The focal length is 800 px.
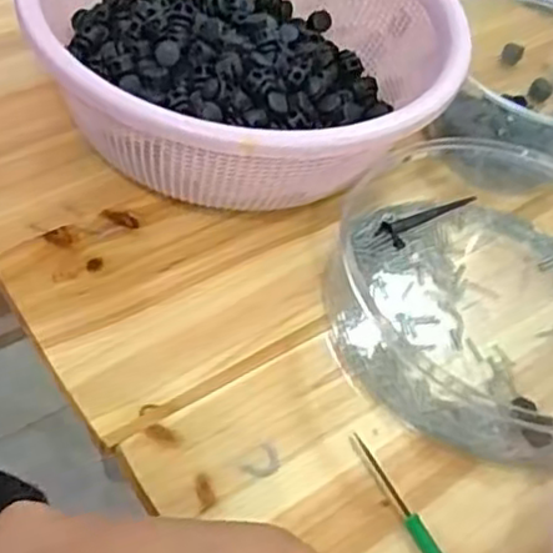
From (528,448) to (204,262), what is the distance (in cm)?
20.6

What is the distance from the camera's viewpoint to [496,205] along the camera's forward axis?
56.5 centimetres

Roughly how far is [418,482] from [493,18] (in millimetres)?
449

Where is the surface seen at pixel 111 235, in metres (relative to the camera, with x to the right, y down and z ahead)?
(-0.102, -0.026, 0.487)

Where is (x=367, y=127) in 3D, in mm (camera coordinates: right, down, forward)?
(49, -81, 435)

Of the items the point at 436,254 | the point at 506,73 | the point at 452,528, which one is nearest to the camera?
the point at 452,528

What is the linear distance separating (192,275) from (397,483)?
16.4 centimetres

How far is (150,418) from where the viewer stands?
41.7 cm

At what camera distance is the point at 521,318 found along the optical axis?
0.504 metres

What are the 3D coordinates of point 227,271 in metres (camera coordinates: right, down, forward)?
(-0.030, -0.003, 0.488)

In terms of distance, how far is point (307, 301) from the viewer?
0.484 meters

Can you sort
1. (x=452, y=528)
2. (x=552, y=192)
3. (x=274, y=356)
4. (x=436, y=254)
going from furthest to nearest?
(x=552, y=192), (x=436, y=254), (x=274, y=356), (x=452, y=528)

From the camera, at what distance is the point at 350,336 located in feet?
1.541

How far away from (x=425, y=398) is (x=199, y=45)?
0.838ft

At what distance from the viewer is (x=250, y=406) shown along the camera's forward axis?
0.432 m

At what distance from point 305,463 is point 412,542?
0.062m

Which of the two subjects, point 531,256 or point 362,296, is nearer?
point 362,296

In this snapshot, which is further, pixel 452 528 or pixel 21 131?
pixel 21 131

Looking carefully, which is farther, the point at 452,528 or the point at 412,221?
the point at 412,221

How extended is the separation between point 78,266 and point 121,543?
0.875ft

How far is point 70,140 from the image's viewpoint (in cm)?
53.2

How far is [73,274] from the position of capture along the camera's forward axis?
0.466m

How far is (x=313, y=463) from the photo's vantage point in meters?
0.418
